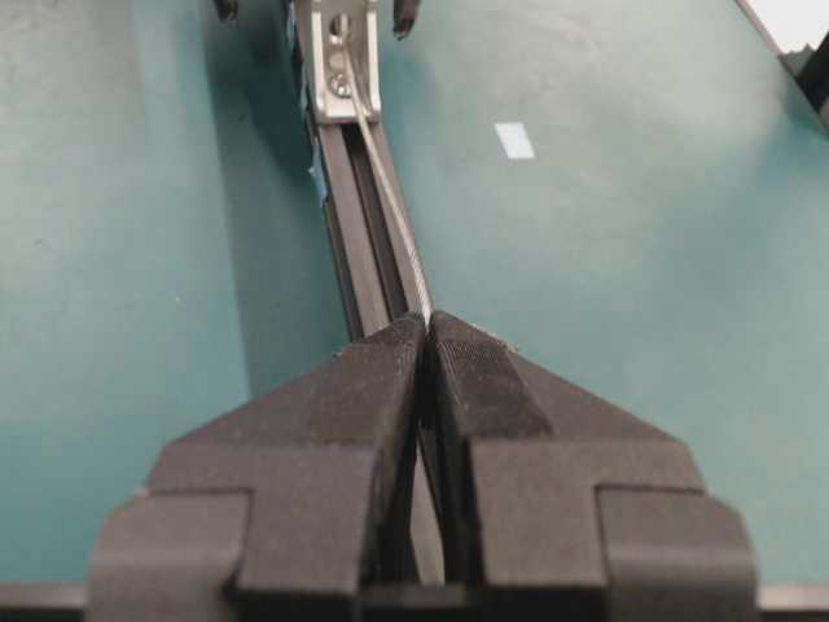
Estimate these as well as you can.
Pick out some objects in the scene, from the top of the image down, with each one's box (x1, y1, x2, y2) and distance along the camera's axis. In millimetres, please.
silver metal bracket: [295, 0, 381, 124]; 243 mm
white tape piece: [495, 122, 536, 161]; 301 mm

